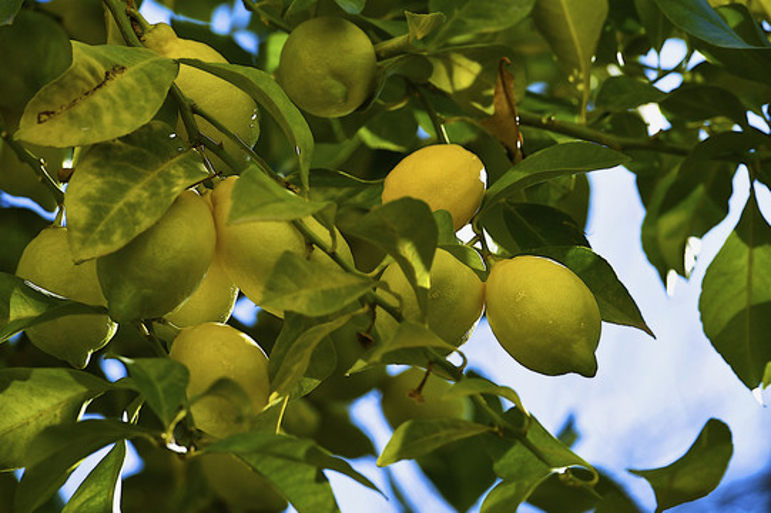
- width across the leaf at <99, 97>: 49 millimeters
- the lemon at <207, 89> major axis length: 83 millimeters
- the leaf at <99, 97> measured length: 84 millimeters
